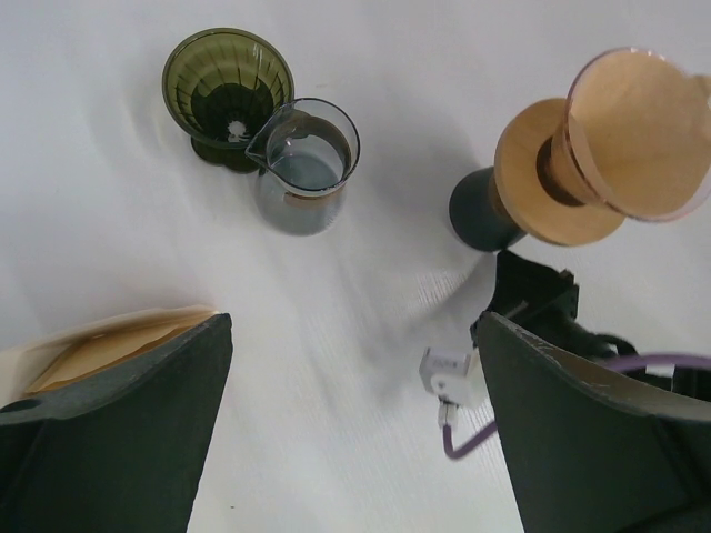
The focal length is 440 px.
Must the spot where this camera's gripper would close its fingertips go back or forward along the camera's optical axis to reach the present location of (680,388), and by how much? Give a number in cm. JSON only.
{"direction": "forward", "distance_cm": 13.1}

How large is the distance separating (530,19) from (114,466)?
0.611m

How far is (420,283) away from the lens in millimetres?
454

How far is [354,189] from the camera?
45.2cm

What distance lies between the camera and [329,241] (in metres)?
0.440

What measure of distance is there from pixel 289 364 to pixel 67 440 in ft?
1.179

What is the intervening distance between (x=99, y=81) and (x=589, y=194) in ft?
1.454

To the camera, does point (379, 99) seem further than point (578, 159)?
Yes

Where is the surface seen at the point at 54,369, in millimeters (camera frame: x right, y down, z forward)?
(-215, 70, 304)

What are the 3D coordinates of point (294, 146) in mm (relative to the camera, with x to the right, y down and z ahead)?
(-64, -123, 430)

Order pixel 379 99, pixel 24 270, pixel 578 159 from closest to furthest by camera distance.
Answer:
pixel 578 159 → pixel 24 270 → pixel 379 99

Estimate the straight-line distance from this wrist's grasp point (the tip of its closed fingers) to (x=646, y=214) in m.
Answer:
0.225

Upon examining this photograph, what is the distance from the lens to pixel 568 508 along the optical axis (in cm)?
8.7

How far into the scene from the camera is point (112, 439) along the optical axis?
3.05 inches

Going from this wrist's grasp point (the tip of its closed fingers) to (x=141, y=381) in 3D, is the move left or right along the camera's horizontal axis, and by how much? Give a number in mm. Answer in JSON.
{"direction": "left", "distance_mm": 43}

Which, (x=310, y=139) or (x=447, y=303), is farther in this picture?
(x=447, y=303)

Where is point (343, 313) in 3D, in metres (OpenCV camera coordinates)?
(-0.016, 0.043, 0.435)

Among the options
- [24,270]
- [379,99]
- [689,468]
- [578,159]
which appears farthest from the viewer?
[379,99]

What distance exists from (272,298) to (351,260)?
0.087 m

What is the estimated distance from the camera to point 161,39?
0.431m

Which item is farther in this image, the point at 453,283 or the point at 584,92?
the point at 453,283

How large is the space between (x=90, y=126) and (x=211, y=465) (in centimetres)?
33.8

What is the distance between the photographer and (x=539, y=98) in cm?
51.0

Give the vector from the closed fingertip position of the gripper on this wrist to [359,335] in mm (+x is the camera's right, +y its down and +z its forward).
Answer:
(2, 48, 286)

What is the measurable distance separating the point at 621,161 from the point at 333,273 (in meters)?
0.262

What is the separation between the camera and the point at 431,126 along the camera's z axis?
478 millimetres

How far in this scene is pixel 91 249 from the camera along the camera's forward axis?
1.299ft
